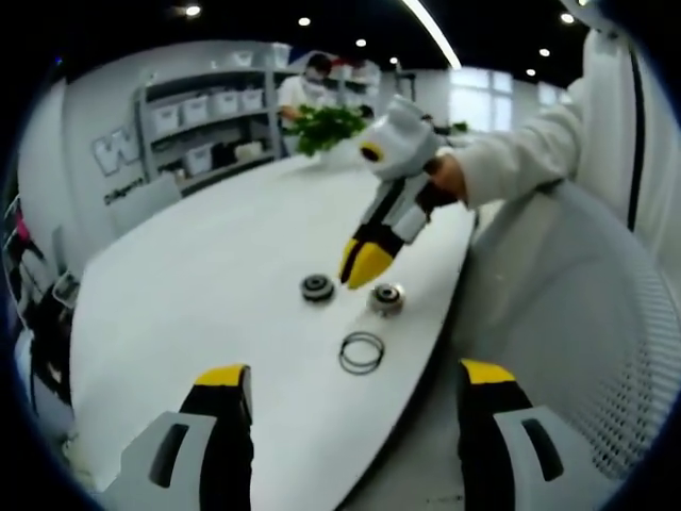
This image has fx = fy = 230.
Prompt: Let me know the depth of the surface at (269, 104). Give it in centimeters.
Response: Estimated at 189.9 cm.

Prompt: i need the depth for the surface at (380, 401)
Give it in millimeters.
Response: The camera is 175 mm from the surface at (380, 401).

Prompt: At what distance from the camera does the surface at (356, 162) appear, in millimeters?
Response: 1013 mm or so.

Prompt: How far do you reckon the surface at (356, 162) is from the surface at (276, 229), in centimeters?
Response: Around 70.7 cm.

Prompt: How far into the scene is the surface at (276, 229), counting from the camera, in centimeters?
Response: 47.0 cm.

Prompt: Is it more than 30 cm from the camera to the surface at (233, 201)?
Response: yes

